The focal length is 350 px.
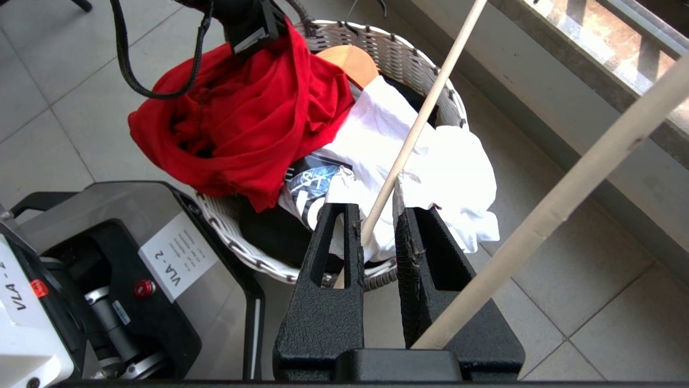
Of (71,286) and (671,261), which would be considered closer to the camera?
(71,286)

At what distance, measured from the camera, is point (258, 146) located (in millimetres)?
314

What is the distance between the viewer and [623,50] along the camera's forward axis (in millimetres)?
491

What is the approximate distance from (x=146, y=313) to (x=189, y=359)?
0.314ft

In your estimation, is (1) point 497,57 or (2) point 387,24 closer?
(1) point 497,57

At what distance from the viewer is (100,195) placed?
22.54 inches

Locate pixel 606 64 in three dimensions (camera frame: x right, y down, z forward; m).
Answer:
(0.363, -0.182, 0.490)

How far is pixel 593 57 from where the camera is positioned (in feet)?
1.623

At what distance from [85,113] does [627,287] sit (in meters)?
1.291

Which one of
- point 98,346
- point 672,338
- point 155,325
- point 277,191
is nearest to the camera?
point 277,191

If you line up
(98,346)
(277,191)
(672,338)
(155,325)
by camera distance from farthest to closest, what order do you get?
(672,338), (155,325), (98,346), (277,191)

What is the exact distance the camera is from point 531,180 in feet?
2.408

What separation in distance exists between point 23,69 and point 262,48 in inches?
42.06

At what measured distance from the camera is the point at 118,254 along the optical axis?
1.782ft

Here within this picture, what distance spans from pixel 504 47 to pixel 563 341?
0.557 m

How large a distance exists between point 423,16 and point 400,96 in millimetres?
447

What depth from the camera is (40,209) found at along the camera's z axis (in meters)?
0.597

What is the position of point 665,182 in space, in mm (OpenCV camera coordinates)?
(486, -19, 535)

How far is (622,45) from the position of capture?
492 millimetres

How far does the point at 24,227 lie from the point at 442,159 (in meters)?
0.670

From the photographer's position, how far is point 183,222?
0.533m

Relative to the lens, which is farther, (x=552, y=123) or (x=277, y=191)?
(x=552, y=123)

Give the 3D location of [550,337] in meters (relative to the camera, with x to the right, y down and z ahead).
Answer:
(0.389, 0.271, 0.666)
